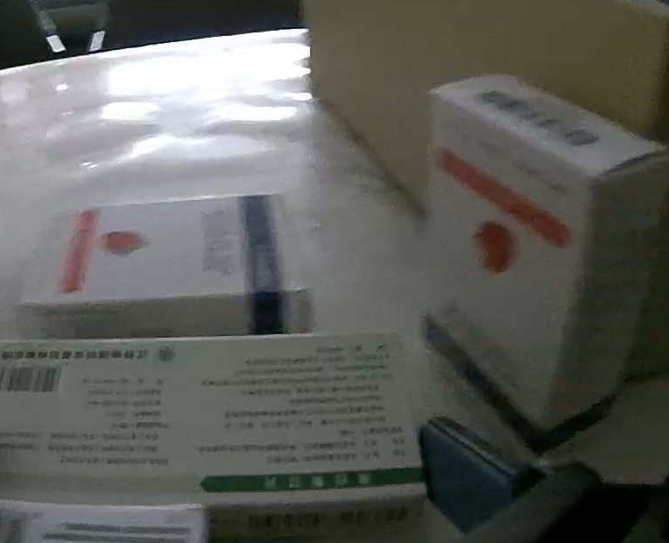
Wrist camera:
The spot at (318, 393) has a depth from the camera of fourteen centimetres.
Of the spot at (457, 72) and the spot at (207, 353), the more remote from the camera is the spot at (457, 72).
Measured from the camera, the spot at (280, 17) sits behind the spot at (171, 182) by seventy-four centimetres.
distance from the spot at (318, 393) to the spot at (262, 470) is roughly two centimetres
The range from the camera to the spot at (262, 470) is thirteen centimetres.
